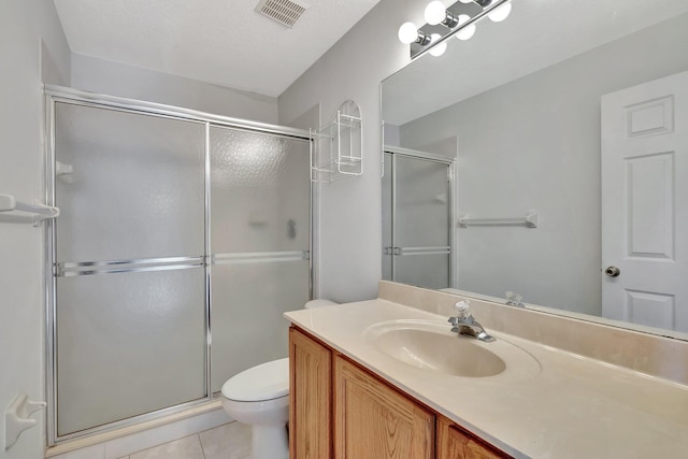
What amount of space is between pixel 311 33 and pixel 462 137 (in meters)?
1.24

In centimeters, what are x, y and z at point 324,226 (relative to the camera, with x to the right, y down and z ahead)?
(-14, -2, 217)

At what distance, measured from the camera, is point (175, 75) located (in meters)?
2.37

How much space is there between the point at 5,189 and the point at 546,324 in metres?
1.82

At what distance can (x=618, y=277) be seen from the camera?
0.86m

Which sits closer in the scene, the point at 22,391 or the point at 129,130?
the point at 22,391

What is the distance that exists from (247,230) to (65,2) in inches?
59.5

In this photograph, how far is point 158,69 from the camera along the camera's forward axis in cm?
227

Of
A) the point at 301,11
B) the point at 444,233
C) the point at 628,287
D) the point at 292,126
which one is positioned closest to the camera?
the point at 628,287

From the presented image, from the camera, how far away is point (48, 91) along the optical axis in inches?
58.4

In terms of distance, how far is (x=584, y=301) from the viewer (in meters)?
0.92

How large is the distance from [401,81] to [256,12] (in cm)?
93

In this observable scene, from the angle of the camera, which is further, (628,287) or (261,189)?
(261,189)

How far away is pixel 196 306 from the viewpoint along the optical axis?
6.21 ft

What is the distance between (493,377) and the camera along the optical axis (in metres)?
0.72

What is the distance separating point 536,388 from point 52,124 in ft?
7.35

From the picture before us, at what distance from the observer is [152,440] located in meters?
1.70

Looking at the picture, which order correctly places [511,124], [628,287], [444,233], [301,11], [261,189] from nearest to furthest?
1. [628,287]
2. [511,124]
3. [444,233]
4. [301,11]
5. [261,189]

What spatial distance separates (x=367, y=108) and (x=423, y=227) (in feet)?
2.48

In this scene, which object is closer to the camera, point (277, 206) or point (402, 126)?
point (402, 126)

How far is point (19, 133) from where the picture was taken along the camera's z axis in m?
1.16

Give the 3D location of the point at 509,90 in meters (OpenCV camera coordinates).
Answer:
(0.60, -0.50, 1.10)

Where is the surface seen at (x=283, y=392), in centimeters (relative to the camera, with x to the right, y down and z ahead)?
(-28, 75, 138)
